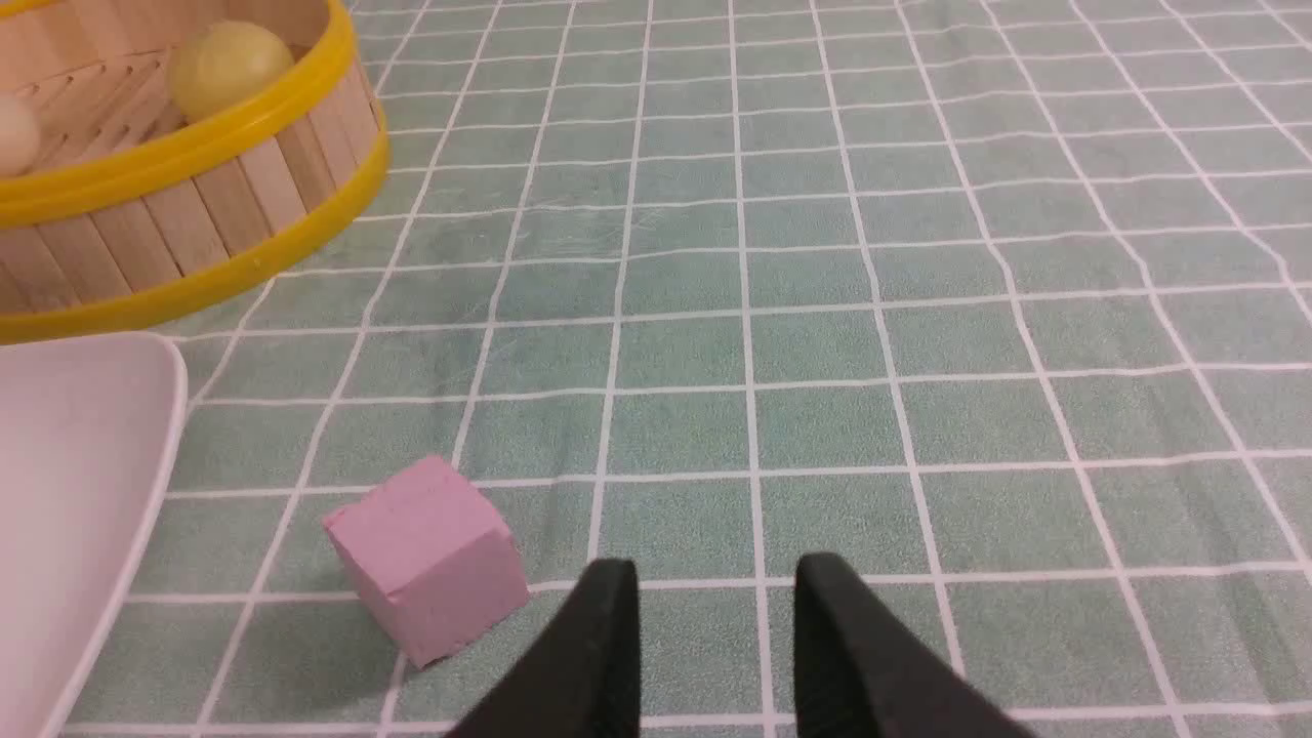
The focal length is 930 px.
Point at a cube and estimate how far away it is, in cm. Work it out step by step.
Position in the image: (424, 559)
Edge pixels: (384, 482), (480, 634)
Span in pixels = sqrt((480 - 384)^2 + (634 - 482)^2) = 180 px
Real span: about 4.8 cm
Distance = focal length * real span / span in pixels = 930 * 4.8 / 180 = 24.8 cm
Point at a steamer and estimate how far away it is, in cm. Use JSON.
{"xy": [185, 226], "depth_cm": 35.7}
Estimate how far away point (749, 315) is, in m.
0.347
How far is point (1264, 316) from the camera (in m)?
0.323
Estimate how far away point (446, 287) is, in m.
0.375
